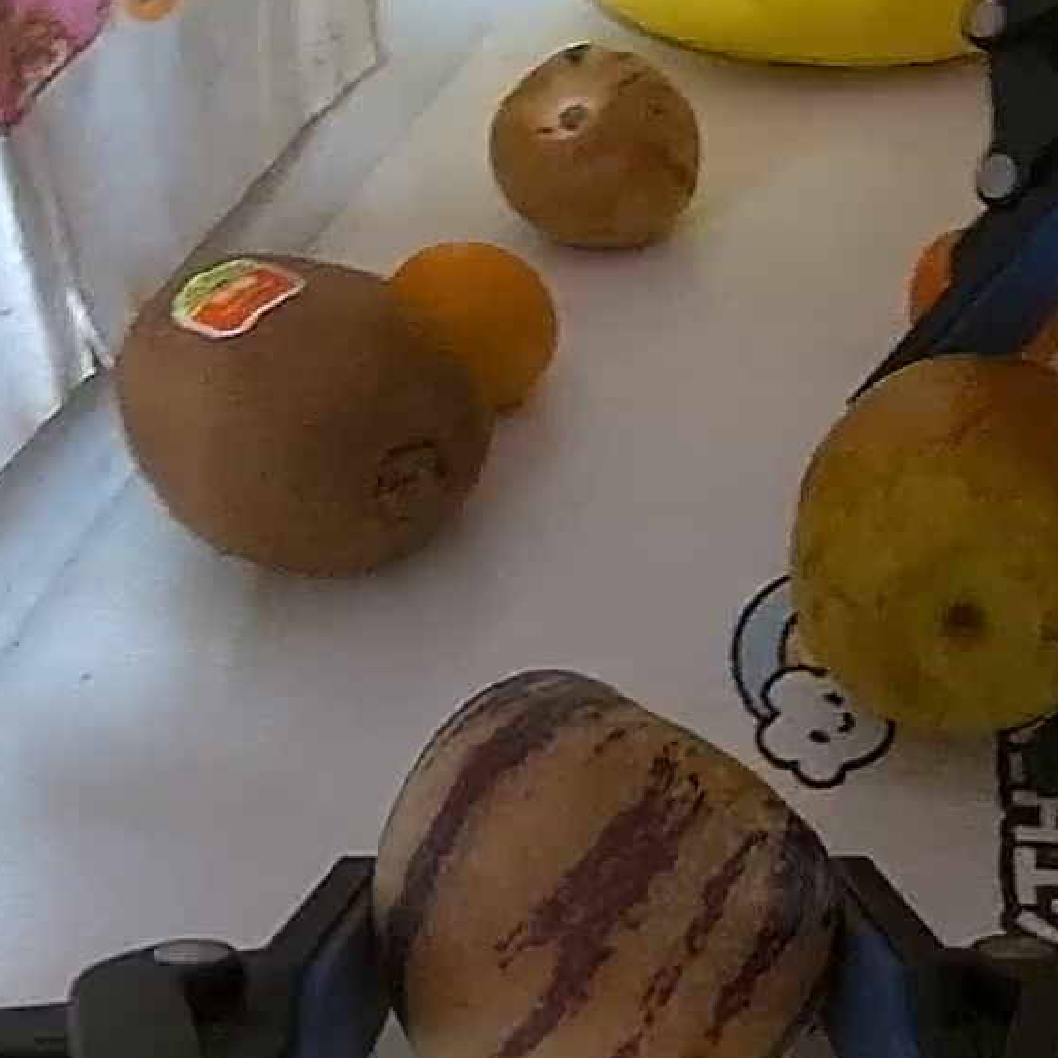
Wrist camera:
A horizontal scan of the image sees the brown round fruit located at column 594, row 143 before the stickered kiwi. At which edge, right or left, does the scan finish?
left
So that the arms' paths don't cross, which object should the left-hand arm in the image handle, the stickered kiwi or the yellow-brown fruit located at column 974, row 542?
the stickered kiwi
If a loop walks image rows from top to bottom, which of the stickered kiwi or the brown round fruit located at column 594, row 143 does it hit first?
the brown round fruit
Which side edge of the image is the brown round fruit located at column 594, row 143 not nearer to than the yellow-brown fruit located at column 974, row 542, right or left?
right
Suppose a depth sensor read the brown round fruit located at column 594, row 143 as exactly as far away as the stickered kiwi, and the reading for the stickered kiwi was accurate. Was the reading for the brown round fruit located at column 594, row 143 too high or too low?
too low
